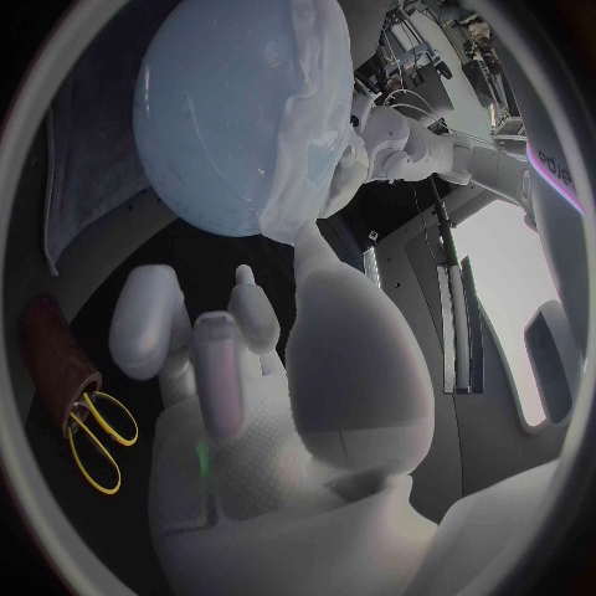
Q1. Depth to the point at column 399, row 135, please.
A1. 0.183m

